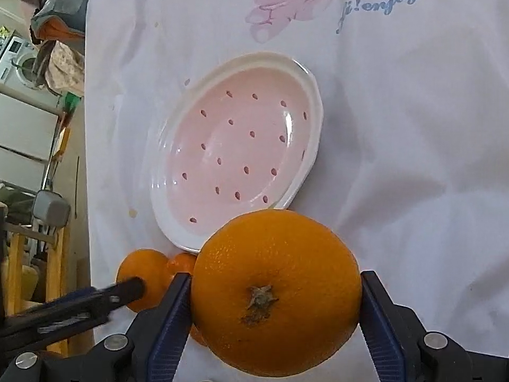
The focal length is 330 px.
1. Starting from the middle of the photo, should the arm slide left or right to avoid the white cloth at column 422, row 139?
Left
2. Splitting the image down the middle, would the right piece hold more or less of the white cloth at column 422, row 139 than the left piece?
More
